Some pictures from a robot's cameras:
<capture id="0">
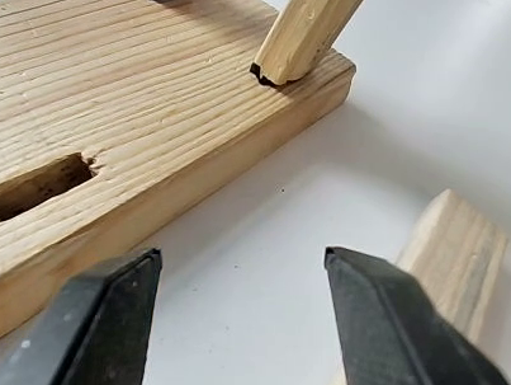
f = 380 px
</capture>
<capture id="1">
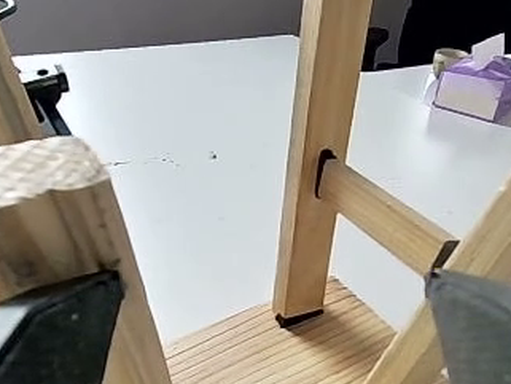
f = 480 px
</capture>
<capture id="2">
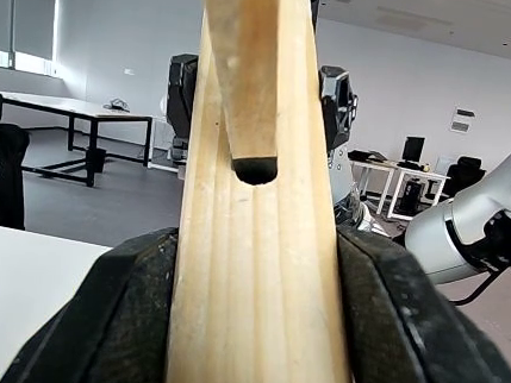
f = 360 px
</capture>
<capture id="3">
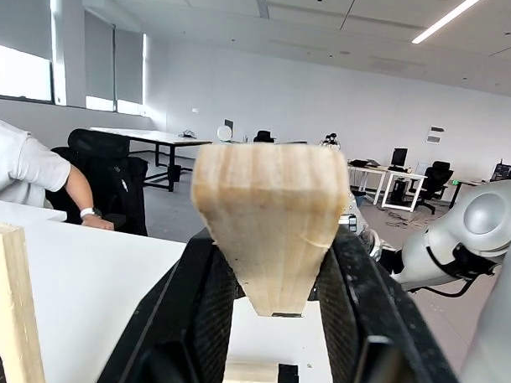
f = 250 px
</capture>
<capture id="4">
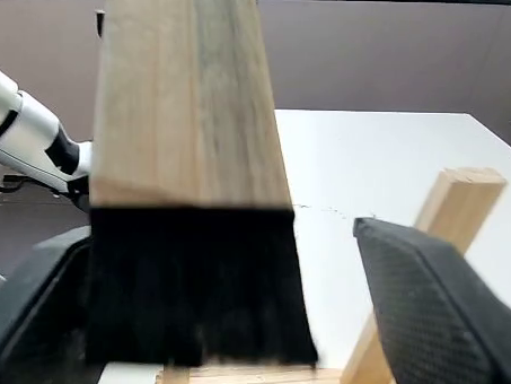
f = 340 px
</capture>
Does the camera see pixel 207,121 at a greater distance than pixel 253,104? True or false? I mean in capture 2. true
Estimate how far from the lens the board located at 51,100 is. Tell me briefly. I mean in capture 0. Somewhere near 152 millimeters.
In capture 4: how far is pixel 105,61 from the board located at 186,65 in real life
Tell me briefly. Roughly 20 millimeters in a straight line.
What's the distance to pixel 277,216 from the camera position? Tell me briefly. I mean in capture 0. It's 173 millimeters away.
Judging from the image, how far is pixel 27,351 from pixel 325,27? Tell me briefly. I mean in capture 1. approx 174 millimeters
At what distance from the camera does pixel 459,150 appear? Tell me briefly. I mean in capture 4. Somewhere near 714 millimeters.
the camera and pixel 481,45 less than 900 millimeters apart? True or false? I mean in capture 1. true
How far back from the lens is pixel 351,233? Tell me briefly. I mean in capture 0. Depth: 177 millimeters.
